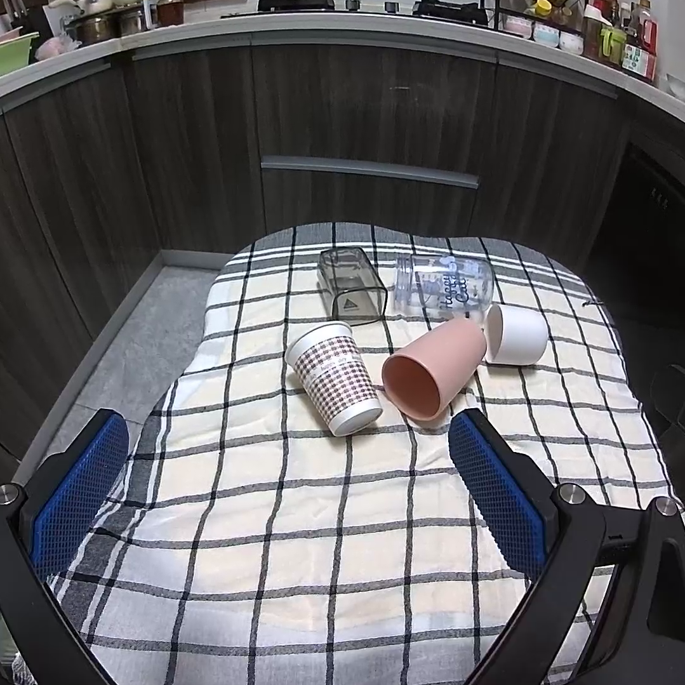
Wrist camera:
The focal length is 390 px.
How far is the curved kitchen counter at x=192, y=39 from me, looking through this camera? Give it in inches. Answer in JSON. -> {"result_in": 31.0}
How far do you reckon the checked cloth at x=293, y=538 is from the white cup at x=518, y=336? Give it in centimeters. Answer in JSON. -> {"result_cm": 29.8}
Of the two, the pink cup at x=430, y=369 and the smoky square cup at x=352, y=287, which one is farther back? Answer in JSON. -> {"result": "smoky square cup"}
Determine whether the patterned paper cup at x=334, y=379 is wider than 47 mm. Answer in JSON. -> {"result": true}
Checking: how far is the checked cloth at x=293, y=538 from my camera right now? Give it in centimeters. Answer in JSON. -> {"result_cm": 27.6}
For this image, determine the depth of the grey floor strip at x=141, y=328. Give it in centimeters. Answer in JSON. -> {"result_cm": 112.3}
